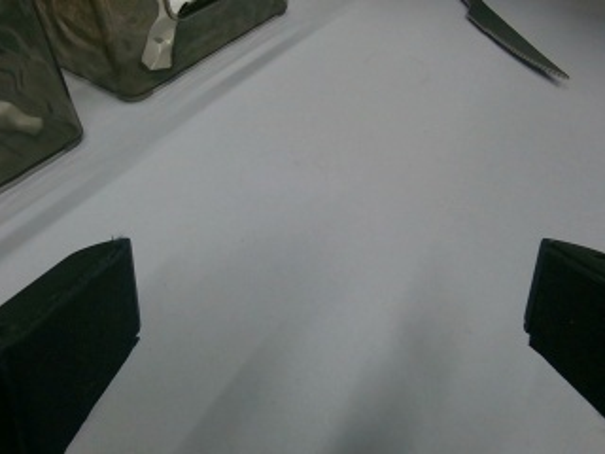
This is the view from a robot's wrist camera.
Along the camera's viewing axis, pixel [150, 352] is 133 mm out.
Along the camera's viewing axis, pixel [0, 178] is 168 mm out.
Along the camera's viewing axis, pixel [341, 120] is 218 mm out.
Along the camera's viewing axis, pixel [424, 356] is 140 mm out.
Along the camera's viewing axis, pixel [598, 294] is 72 mm out.
